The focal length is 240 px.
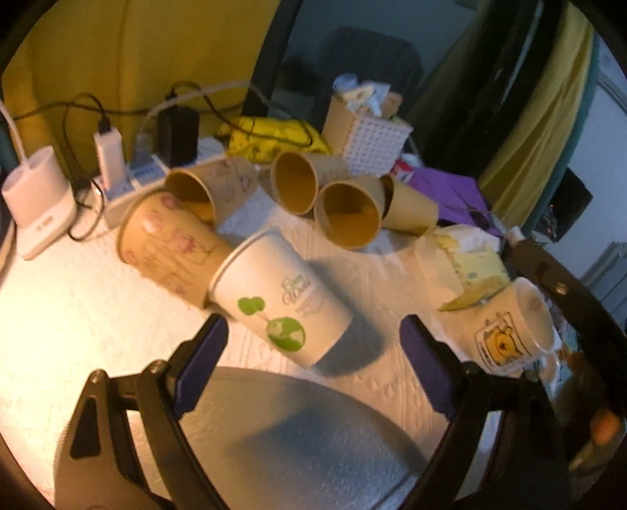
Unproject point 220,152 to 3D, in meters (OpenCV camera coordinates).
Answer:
(-0.121, -0.135, 0.284)

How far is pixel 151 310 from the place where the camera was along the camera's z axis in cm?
15.9

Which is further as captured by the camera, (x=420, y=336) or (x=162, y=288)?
(x=162, y=288)

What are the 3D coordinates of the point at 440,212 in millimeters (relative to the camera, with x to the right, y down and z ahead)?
(202, -66, 332)

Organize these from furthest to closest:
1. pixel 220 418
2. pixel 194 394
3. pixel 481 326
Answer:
1. pixel 481 326
2. pixel 220 418
3. pixel 194 394

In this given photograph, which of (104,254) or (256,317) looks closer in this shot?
(256,317)

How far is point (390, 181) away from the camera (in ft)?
0.889

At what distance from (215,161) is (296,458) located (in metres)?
0.257

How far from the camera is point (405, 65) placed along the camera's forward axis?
1.583 feet

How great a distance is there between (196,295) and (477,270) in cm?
27.5

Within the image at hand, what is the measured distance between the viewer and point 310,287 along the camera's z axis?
0.149 meters

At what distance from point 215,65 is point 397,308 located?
332 millimetres

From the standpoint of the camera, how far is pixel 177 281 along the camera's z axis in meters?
0.146

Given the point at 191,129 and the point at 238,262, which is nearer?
the point at 238,262

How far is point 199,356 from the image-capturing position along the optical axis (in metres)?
0.081

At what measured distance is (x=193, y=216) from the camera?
0.159 metres

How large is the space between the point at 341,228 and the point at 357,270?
0.051 meters

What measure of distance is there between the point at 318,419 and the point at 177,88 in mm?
334

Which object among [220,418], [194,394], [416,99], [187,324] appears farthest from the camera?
[416,99]

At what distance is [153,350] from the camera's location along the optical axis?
14.0cm

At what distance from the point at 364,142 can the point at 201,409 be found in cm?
33.2

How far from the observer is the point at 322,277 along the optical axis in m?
0.230

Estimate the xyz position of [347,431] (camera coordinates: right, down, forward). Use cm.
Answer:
(2.7, 12.9, 14.0)
